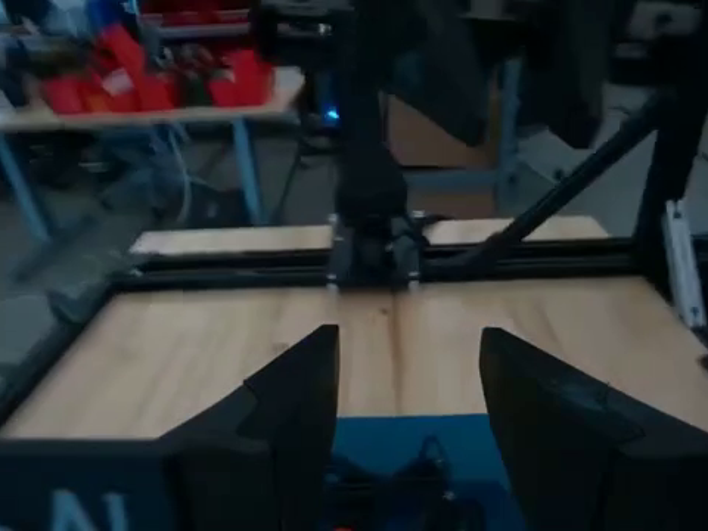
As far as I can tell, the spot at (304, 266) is 682 mm from the camera.
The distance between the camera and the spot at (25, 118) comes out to 2123 mm.
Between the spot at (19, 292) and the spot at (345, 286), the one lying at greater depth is the spot at (19, 292).
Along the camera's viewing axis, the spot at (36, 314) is 2200 mm out.
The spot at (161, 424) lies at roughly 465 mm from the camera.
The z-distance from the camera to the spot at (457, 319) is 565 mm.
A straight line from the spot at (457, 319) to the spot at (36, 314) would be 2262 mm long.
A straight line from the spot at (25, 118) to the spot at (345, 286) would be 2155 mm long.
